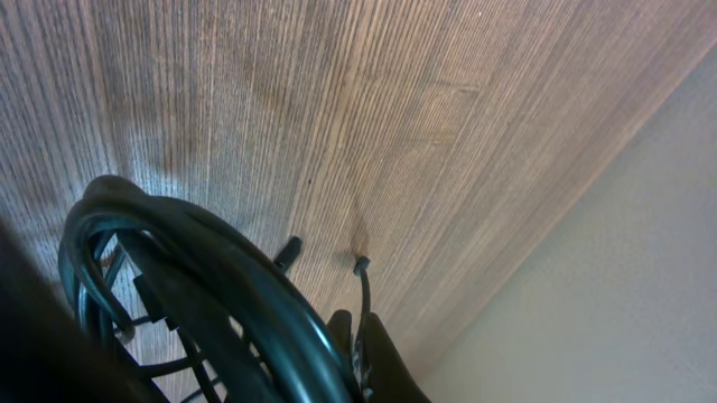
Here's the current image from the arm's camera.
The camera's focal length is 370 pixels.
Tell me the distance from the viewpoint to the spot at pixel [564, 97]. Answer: 26.6 centimetres from the camera.
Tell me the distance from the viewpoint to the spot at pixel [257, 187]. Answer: 18.0 centimetres from the camera.
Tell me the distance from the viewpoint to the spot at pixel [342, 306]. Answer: 31.9 centimetres from the camera.
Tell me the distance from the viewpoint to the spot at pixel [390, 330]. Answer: 42.9 centimetres from the camera.
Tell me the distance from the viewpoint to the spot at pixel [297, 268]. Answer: 24.4 centimetres from the camera.
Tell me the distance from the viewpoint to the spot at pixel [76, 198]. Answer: 13.8 centimetres from the camera.
